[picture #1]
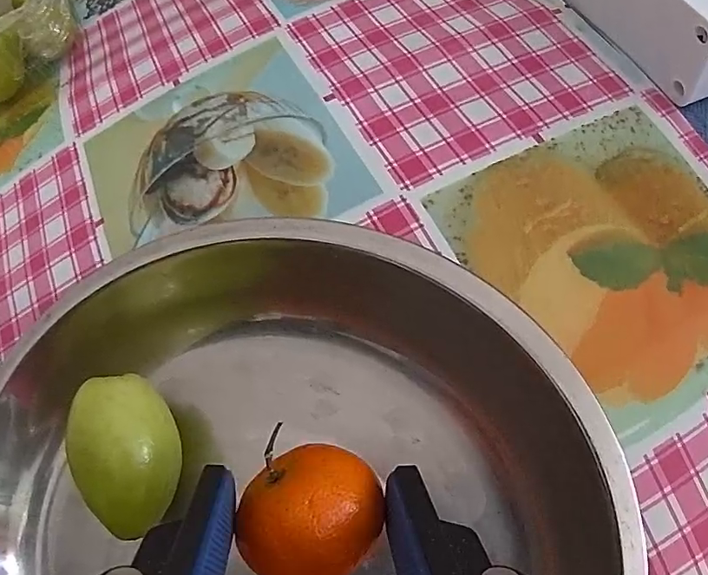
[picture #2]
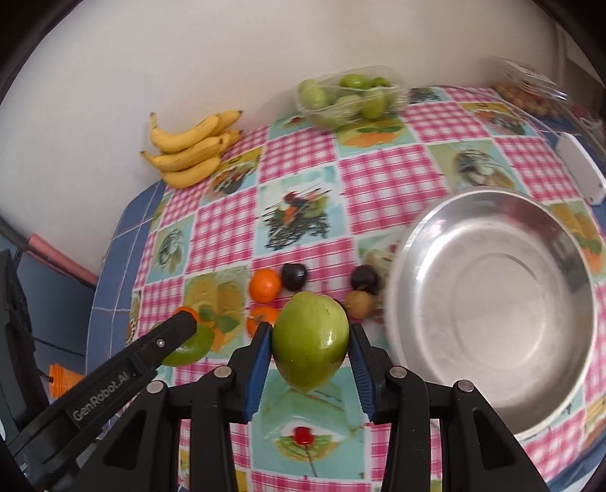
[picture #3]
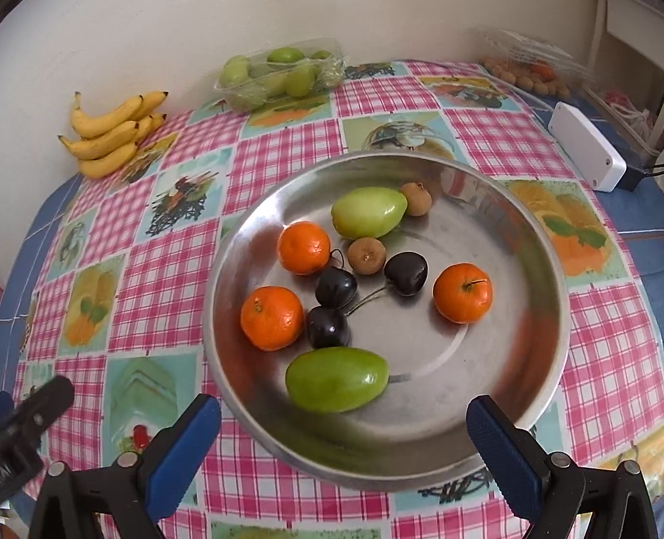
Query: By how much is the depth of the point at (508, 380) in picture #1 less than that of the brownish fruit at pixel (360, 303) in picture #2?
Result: 1.7in
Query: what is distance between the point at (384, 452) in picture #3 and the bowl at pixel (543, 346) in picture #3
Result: approximately 4.4in
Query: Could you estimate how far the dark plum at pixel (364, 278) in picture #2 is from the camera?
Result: approximately 7.9in
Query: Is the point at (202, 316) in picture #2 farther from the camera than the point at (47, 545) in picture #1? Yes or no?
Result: yes
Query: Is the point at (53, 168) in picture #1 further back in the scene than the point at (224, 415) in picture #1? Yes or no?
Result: yes
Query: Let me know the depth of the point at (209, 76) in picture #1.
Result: approximately 9.8in
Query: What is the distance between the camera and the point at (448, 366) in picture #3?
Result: approximately 6.6in
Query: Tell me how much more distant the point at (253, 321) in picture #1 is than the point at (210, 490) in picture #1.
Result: approximately 3.5in
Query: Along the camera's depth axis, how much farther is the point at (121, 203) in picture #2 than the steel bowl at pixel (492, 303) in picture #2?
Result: approximately 16.4in
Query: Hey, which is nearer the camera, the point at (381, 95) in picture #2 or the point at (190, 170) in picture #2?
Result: the point at (381, 95) in picture #2
